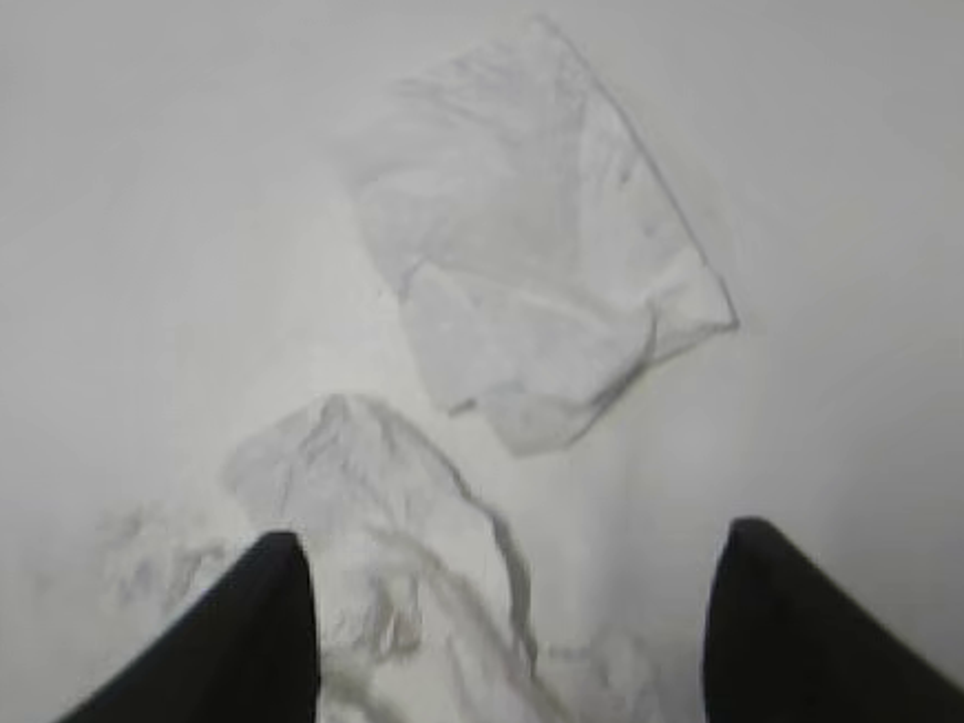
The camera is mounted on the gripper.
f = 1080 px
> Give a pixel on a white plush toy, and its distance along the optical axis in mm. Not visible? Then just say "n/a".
n/a
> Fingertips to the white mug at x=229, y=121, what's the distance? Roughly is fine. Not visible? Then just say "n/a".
n/a
> Give the pixel coordinates of any wads. Not visible? Then just say "n/a".
x=500, y=321
